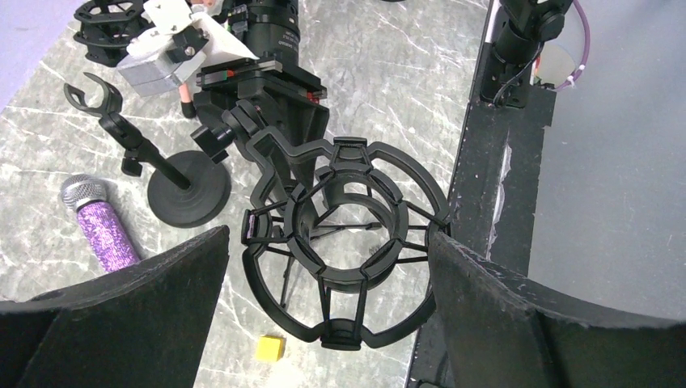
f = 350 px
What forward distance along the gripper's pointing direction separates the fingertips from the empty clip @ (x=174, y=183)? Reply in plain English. The gripper's remaining advance to be level with the empty clip @ (x=174, y=183) is 22 centimeters.
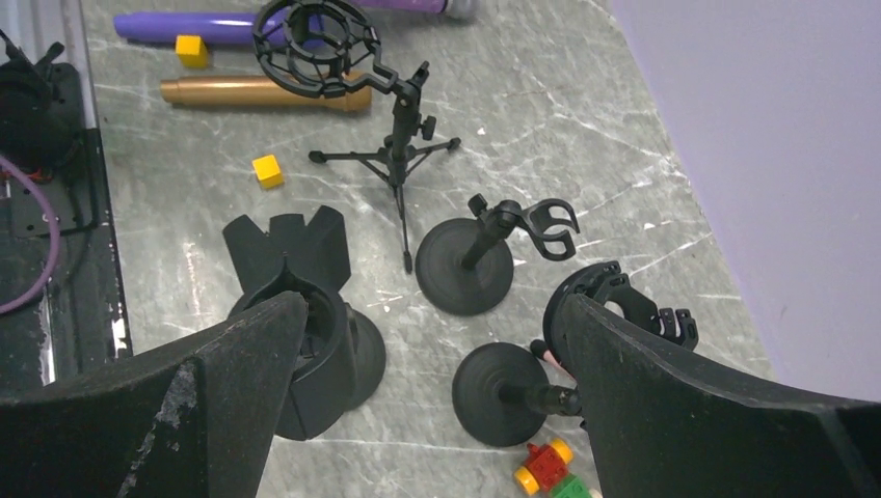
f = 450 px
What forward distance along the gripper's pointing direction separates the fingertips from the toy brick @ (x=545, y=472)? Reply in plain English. The gripper's remaining advance to be level with the toy brick @ (x=545, y=472) is 4 centimeters.
